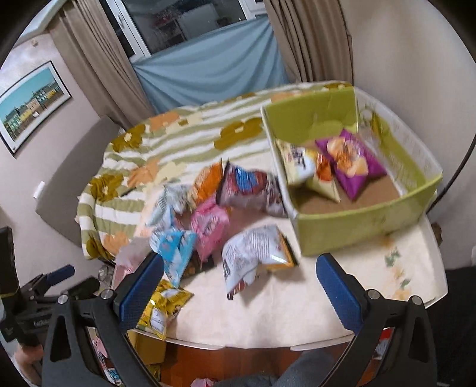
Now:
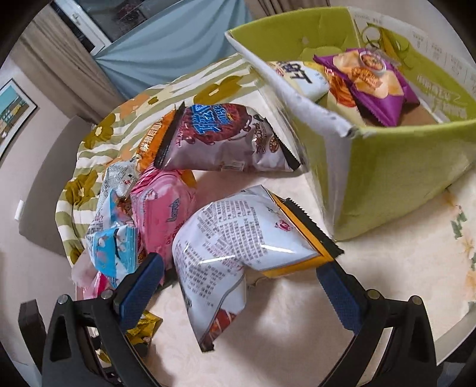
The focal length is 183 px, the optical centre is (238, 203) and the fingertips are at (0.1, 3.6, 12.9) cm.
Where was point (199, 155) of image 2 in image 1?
[239, 201]
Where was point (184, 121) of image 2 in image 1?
[231, 179]
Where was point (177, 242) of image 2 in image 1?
[228, 245]
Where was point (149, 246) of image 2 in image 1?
[204, 245]
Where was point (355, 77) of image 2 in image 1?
[338, 159]
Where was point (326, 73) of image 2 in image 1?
[317, 160]
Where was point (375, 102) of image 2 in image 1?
[346, 179]
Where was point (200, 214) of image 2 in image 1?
[244, 234]
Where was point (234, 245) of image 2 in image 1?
[257, 251]
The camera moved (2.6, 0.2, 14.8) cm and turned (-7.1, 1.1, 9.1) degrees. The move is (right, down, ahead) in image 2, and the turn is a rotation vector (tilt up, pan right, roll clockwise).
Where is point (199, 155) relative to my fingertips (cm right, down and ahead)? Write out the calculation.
Match in image 1: (239, 201)
Lens distortion: small
Corrected for the turn = (239, 201) rotated by (7.1, -1.1, -9.1) degrees = (233, 178)
Parallax in x = 233 - 199 = 34 px
Pixels from centre = 233 - 238 = -5 px
Depth = (focal length · move right - pixels from centre · move ahead) / parallax = (183 · 2.6 - (-5) · 14.8) / 34 = (475.8 - (-74)) / 34 = 549.8 / 34 = 16.2 cm
Right of the camera ≈ -3.6 cm
Down from the camera ≈ -4.4 cm
Offset = (right, down, depth) - fingertips = (-3.6, -4.4, 16.2) - (0.1, 3.6, 12.9) = (-3.7, -8.0, 3.3) cm
Between the fingers? no
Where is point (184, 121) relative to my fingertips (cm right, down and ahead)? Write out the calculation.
Match in image 1: (231, 179)
Lens distortion: too large to triangulate
Depth ≈ 16.4 cm
Right of the camera ≈ -5.4 cm
Down from the camera ≈ -8.2 cm
Offset = (right, down, depth) - fingertips = (-5.4, -8.2, 16.4) - (0.1, 3.6, 12.9) = (-5.5, -11.8, 3.5) cm
Between the fingers? no
